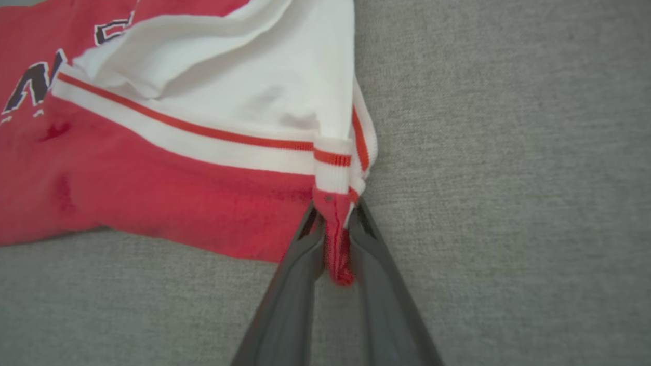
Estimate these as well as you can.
What's the distance to the spot at pixel (294, 194) from the camera position (metres)? Return JSON.
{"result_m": 0.101}
Let me know the depth of the spot at pixel (594, 45). (in metres) Return JSON.
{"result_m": 0.095}
Tell me if the spot at pixel (499, 10) is beyond 0.3 metres from the camera. Return JSON.
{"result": false}
